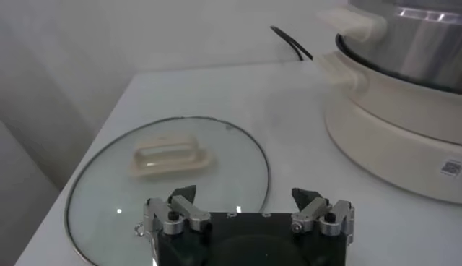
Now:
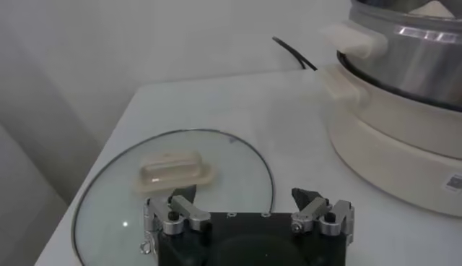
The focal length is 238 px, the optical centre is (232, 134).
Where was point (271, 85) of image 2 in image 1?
[269, 75]
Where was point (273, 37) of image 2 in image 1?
[270, 26]
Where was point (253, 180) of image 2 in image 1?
[249, 166]
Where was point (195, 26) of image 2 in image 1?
[193, 13]
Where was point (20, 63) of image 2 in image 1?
[11, 48]
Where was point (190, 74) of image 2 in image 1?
[187, 62]
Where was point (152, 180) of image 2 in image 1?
[147, 164]
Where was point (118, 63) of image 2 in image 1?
[113, 50]
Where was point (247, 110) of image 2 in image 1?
[244, 99]
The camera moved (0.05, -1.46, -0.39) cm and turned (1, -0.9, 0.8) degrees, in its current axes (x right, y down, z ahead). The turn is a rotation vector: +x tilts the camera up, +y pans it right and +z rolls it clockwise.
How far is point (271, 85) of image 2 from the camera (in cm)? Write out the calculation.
Same point in image 1: (269, 75)
Lens distortion: small
Corrected for the turn = (269, 75) rotated by (-1, 0.9, -0.8) degrees = (272, 79)
Disparity in y = 79 - 85 = -6 px, too small to triangulate
Depth by eye ≈ 59.0 cm
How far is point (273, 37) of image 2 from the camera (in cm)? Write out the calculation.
Same point in image 1: (270, 26)
Lens distortion: small
Corrected for the turn = (270, 26) rotated by (-1, 0.9, -0.8) degrees = (272, 30)
Disparity in y = 30 - 37 = -7 px, too small to triangulate
Depth by eye ≈ 58.9 cm
